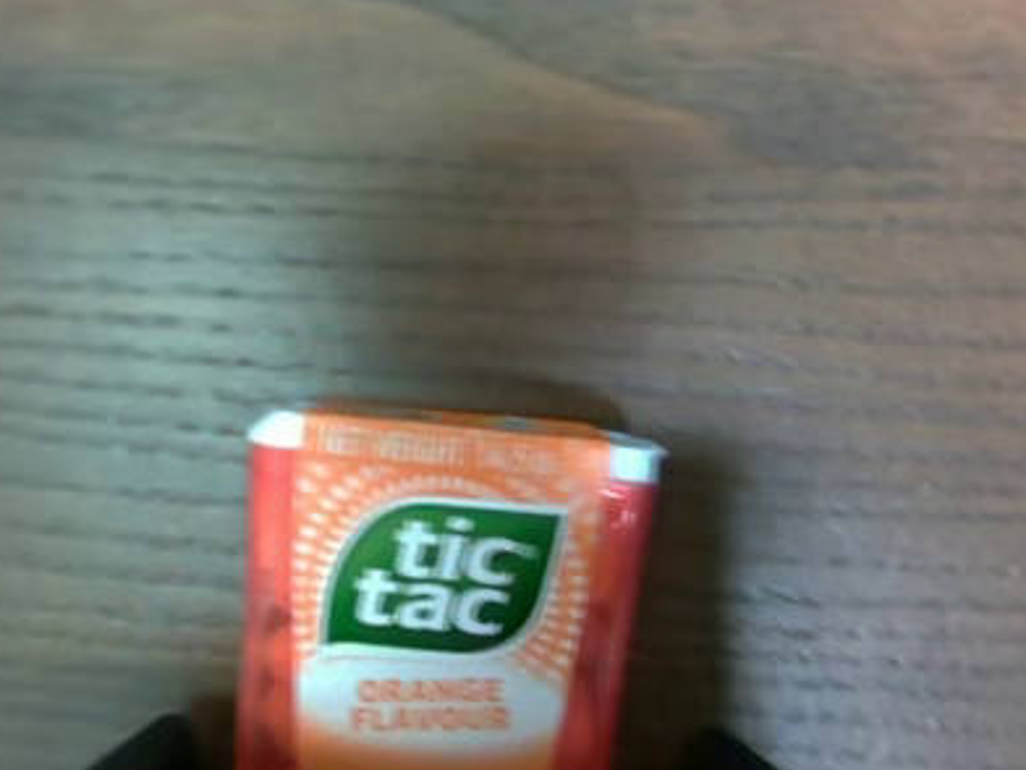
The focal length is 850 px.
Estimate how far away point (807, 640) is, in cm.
9.7
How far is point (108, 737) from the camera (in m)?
0.099
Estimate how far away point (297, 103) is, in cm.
9.0
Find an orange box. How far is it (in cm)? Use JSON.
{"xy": [451, 525], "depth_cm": 7.9}
